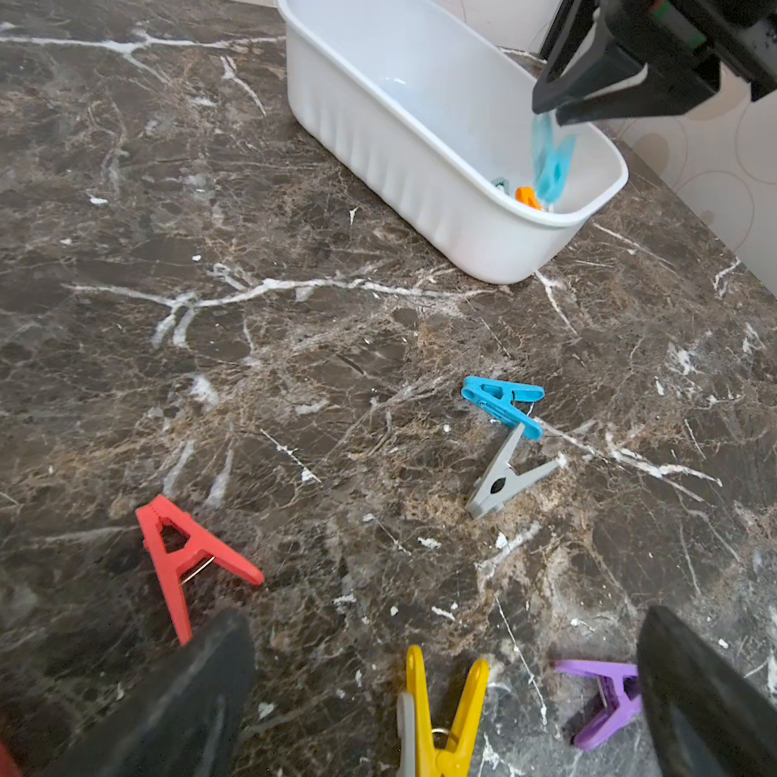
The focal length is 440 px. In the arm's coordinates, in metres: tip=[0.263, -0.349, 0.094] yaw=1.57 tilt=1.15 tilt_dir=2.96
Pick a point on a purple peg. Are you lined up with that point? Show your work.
Purple peg: pixel (621, 705)
Going straight down, the gripper lands at: (358, 675)
Gap right in the picture: about 0.107 m
Gap up in the picture: about -0.008 m
Picture right, in the arm's axes = (cos(yaw), sin(yaw)) = (cos(1.57), sin(1.57)) = (0.001, 1.000)
Picture up, in the arm's axes = (-sin(yaw), cos(yaw)) = (-1.000, 0.001)
Move = gap right * picture right + gap up * picture up = 0.107 * (0.001, 1.000) + (-0.008) * (-1.000, 0.001) = (0.008, 0.107) m
Target = tip + move = (0.263, -0.349) + (0.008, 0.107) = (0.271, -0.242) m
Distance to move = sqrt(0.008^2 + 0.107^2) = 0.107 m
Lined up (within 0.02 m)? 0.107 >= 0.02, so no
